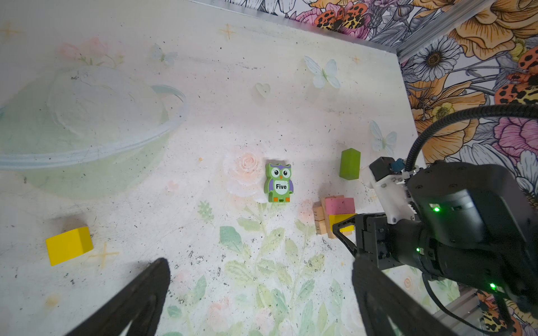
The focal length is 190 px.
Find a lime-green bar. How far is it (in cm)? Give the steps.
Pixel: (349, 164)
Opposite edges: (348, 180), (352, 148)
Span in pixels = sqrt((352 - 348)^2 + (180 - 148)^2) = 32 px
Actual span ≈ 6.9 cm
Depth = focal length * actual span / span in pixels = 190 * 6.9 / 32 = 41.0 cm
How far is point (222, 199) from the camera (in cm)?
33.1
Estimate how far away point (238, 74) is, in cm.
39.2
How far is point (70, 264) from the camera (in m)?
0.24
